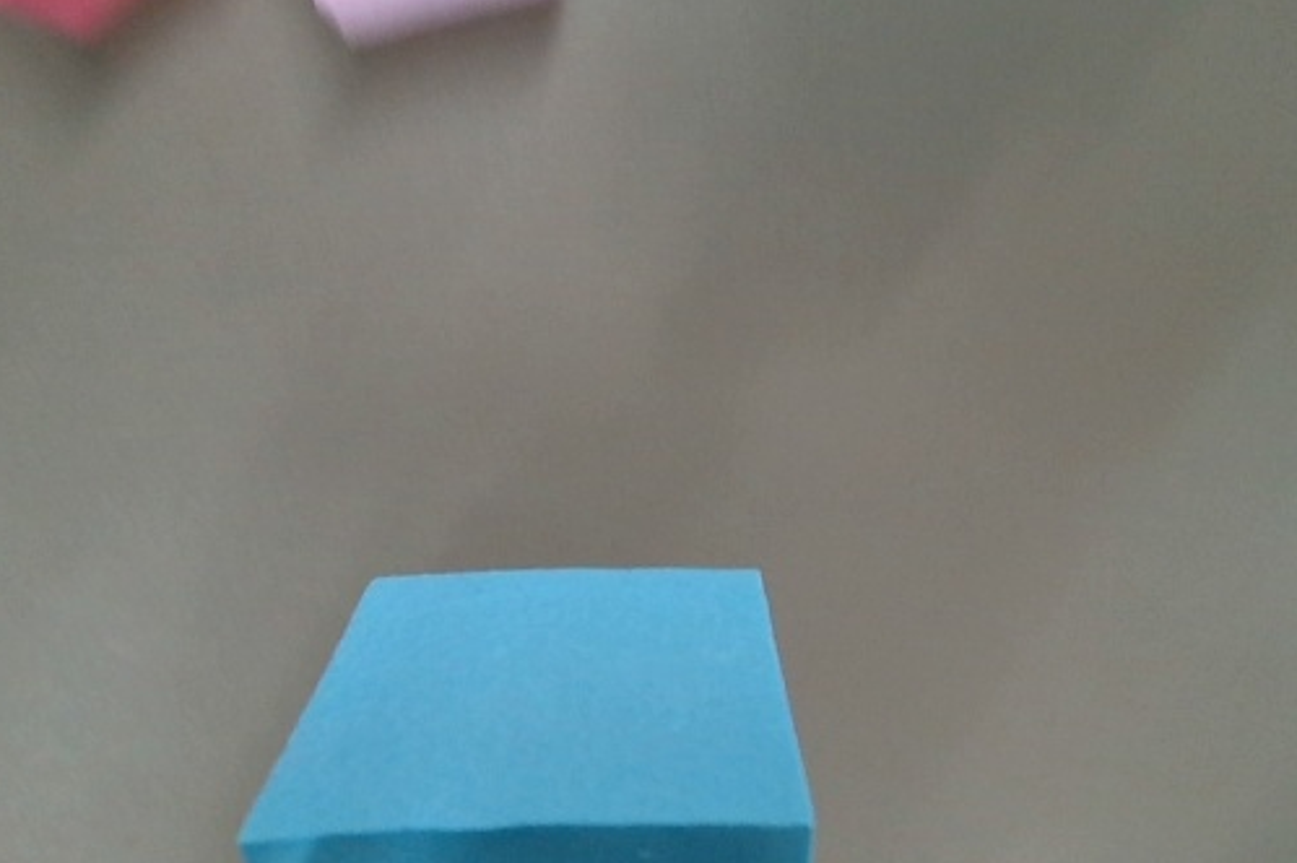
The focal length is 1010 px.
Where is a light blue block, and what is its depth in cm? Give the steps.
Pixel: (523, 840)
Opposite edges: (243, 853), (809, 853)
Apparent span = 809 - 243 = 566 px
Real span ~ 5.7 cm
Distance from the camera = focal length * real span / apparent span = 1010 * 5.7 / 566 = 10.2 cm
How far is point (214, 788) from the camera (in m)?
0.324
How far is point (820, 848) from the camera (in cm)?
36.9
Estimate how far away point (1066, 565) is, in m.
0.348
